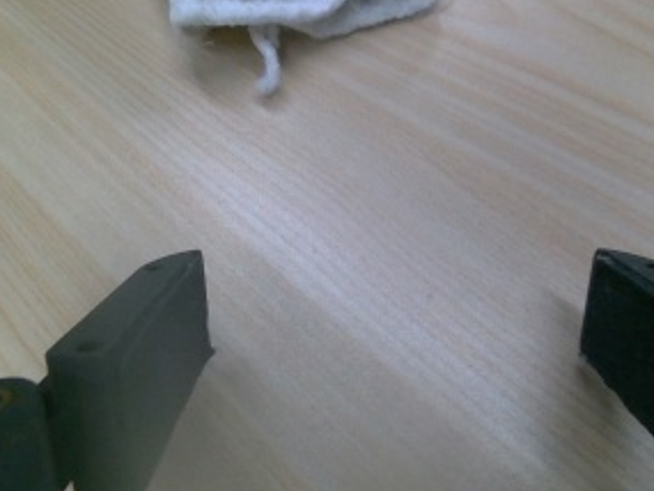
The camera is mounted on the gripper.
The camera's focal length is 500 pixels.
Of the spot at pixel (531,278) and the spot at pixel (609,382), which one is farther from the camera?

spot at pixel (531,278)

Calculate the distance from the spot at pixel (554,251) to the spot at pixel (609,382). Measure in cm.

3.6

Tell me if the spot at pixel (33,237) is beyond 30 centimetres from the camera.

no

